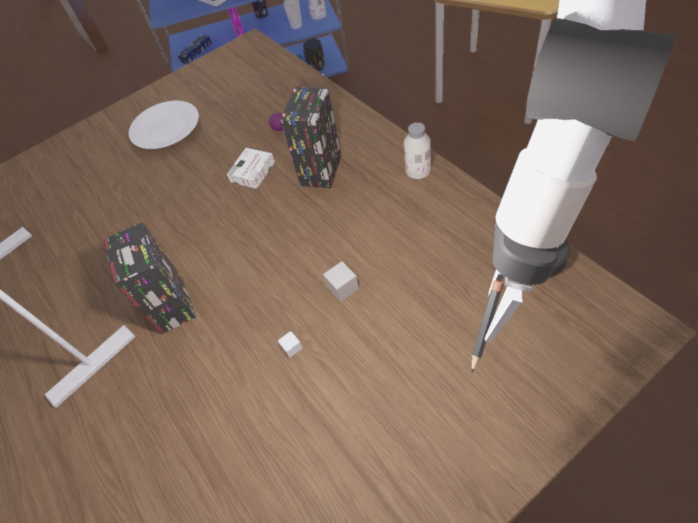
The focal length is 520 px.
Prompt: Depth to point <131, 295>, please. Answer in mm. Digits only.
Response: 798

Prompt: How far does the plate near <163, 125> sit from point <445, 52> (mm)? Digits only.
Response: 1597

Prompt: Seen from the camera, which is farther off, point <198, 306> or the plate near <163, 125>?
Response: plate near <163, 125>

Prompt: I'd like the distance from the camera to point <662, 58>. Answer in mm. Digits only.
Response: 330

